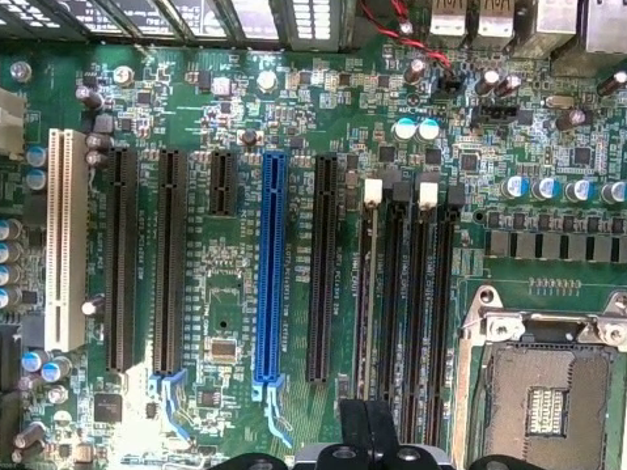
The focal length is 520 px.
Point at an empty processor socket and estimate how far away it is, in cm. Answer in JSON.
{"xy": [549, 392], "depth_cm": 21.2}
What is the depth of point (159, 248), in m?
0.20
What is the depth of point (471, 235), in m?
0.21
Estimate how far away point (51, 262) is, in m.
0.20
